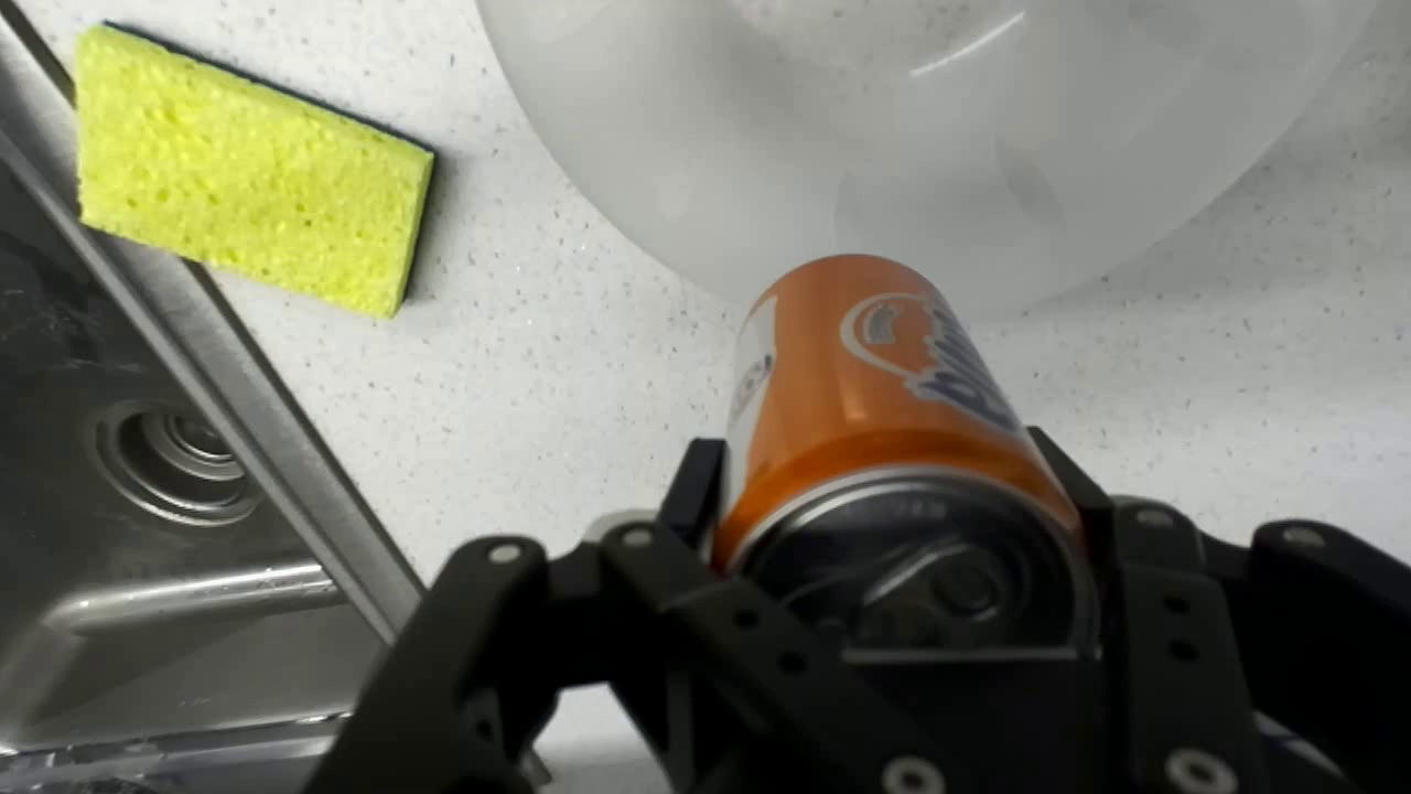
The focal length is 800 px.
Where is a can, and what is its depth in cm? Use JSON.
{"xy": [898, 516], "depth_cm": 12.0}
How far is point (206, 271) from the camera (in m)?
0.324
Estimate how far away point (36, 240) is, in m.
0.459
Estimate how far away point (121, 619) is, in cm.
62.4
